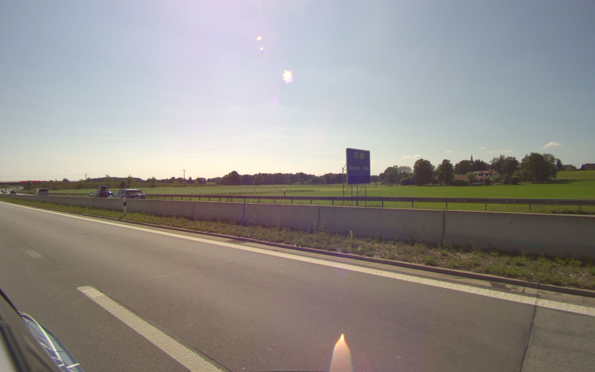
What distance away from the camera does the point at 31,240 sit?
940 cm

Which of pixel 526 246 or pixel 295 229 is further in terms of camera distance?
pixel 295 229

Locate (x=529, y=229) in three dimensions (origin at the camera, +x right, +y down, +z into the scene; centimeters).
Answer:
(453, 83, 592)

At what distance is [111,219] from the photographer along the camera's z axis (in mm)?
16658

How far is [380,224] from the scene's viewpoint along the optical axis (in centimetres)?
790

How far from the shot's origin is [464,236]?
6.63m

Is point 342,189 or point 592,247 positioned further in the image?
point 342,189

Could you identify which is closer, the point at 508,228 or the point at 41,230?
the point at 508,228

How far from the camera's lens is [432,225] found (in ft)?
23.2

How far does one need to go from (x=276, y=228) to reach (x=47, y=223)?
482 inches

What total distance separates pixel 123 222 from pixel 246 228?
327 inches

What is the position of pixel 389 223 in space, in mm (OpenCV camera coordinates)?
(2428, 949, 7760)

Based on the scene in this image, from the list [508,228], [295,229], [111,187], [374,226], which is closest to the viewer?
[508,228]

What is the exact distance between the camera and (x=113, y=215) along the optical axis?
17.7 m

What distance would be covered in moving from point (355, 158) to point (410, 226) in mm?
16903

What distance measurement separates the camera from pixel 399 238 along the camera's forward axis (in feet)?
24.2

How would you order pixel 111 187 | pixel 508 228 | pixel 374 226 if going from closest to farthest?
1. pixel 508 228
2. pixel 374 226
3. pixel 111 187

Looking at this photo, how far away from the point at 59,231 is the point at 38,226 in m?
3.51

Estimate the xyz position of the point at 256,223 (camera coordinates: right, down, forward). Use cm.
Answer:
(-129, 131, 1084)

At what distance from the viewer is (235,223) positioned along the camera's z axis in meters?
11.4

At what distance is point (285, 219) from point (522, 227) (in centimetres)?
621

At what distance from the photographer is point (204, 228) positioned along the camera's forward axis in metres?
11.3

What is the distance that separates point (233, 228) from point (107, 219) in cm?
996
